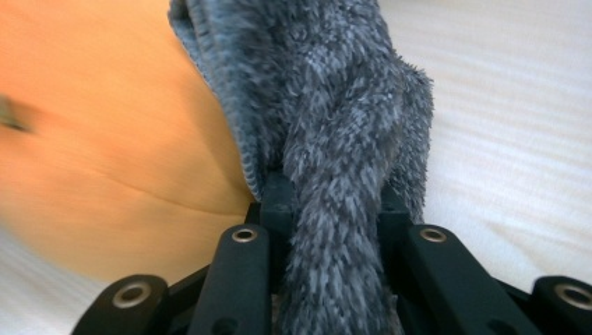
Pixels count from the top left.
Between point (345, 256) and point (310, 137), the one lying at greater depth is point (310, 137).
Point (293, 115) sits 9.7 centimetres from the camera.
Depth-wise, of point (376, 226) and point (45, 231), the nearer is point (376, 226).
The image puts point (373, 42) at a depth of 9.4 centimetres.
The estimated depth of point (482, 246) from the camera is 14.7 centimetres.
